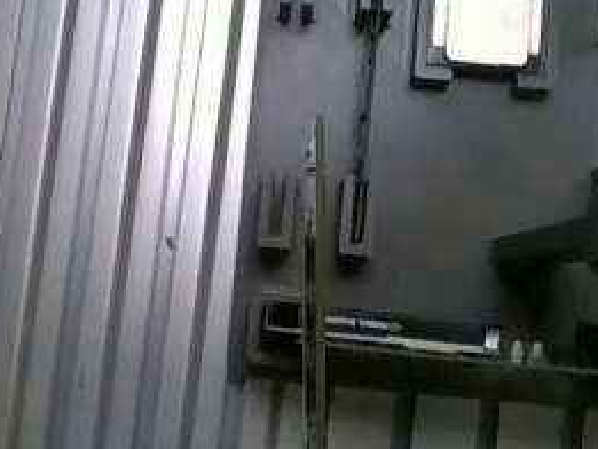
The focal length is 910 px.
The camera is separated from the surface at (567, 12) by 0.434 meters.
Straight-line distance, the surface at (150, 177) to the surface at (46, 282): 0.069 meters.
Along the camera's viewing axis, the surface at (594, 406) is 0.420 meters out.
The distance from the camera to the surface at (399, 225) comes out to 0.419 meters.
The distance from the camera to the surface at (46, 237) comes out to 0.416 meters.
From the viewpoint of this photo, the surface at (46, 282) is 0.414 meters away.
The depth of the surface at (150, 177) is 0.422 meters.
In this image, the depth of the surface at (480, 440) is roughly 0.419 meters.
